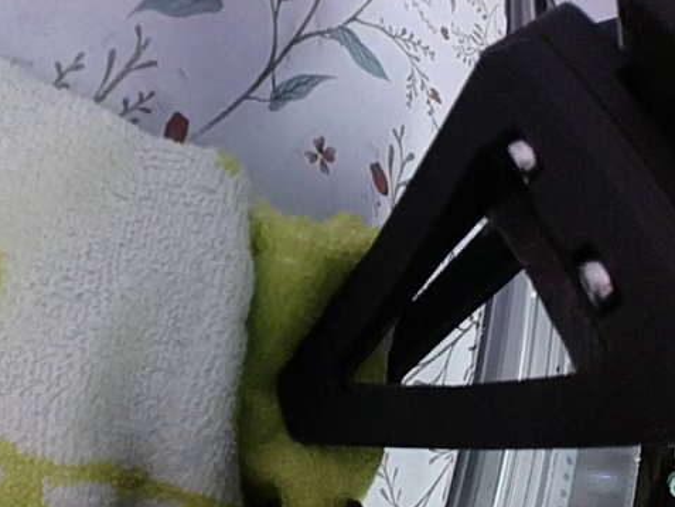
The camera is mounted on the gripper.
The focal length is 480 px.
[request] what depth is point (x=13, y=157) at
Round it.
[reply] 6 cm
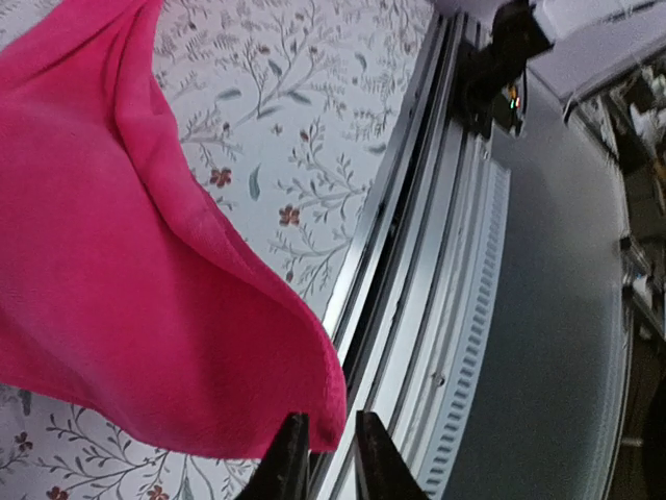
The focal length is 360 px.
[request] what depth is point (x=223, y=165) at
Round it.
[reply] 27 cm
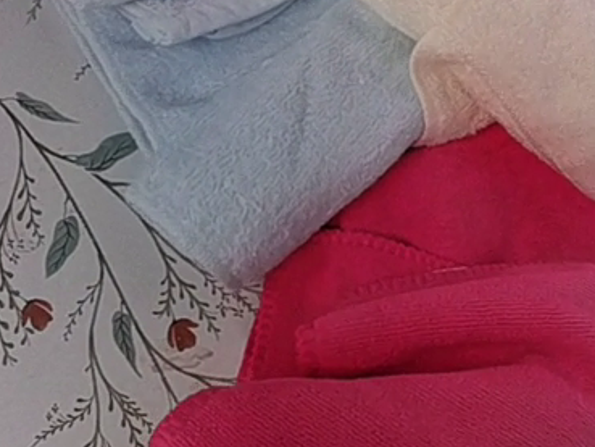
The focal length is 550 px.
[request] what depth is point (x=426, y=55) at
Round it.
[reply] 18 cm
